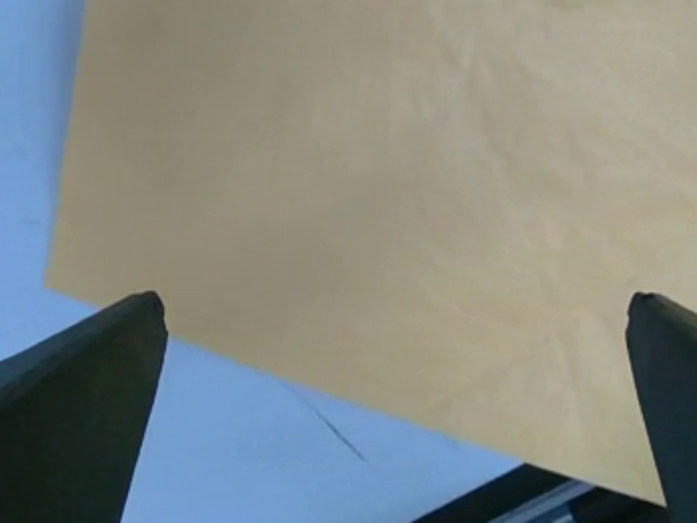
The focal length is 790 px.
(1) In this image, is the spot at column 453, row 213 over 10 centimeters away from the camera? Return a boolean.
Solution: true
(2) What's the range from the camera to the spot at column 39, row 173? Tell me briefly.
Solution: It's 30.9 centimeters away.
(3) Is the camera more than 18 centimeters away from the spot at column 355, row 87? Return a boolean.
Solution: true
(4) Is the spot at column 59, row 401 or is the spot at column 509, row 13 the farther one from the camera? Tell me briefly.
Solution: The farther one is the spot at column 509, row 13.
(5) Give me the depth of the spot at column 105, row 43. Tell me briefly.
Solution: I'd say 28.0 centimeters.
